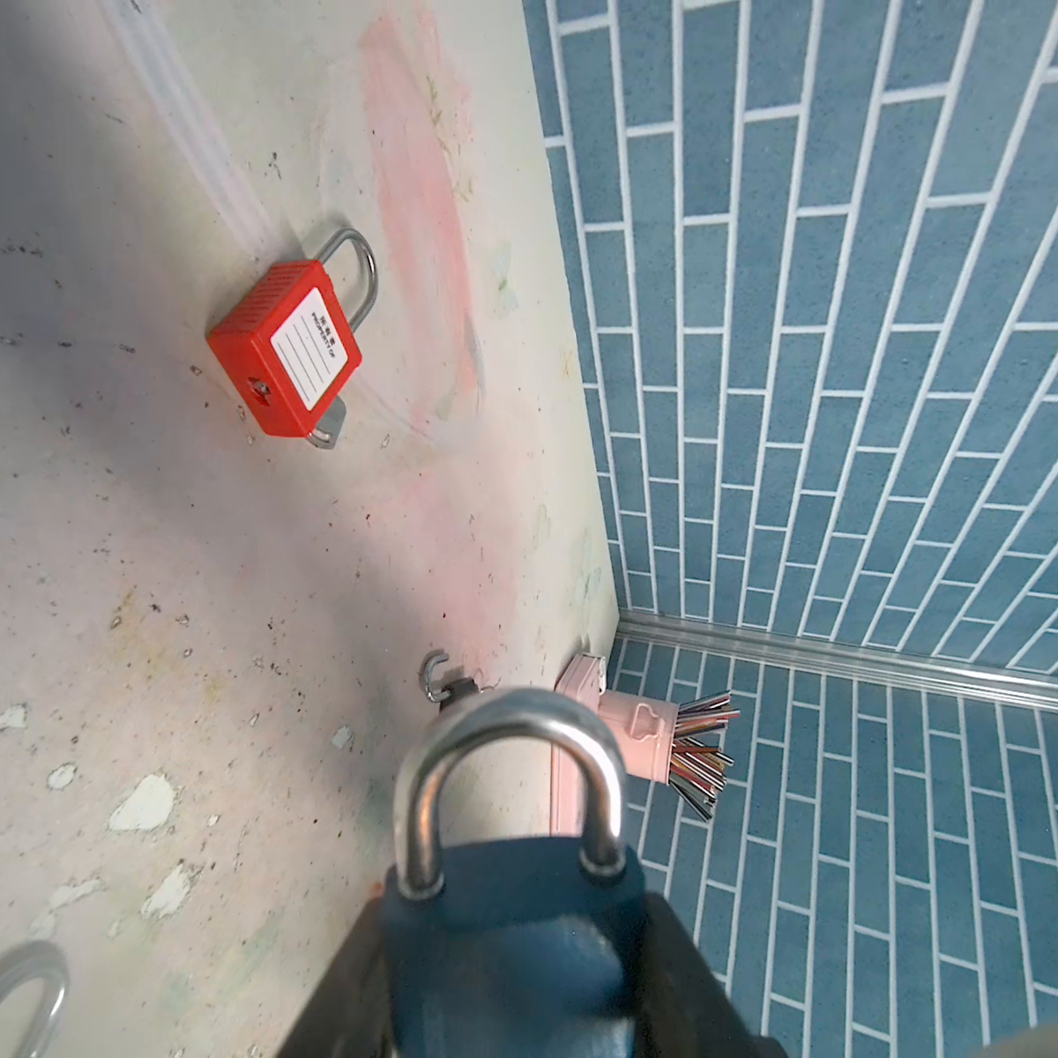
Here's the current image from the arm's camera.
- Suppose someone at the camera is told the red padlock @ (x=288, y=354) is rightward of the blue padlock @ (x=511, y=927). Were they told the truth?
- no
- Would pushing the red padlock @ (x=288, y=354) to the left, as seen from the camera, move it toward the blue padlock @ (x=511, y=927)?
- no
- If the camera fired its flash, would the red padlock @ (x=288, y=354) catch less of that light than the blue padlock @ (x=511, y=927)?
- yes
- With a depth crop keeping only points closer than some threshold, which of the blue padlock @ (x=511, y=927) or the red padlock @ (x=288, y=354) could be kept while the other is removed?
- the blue padlock
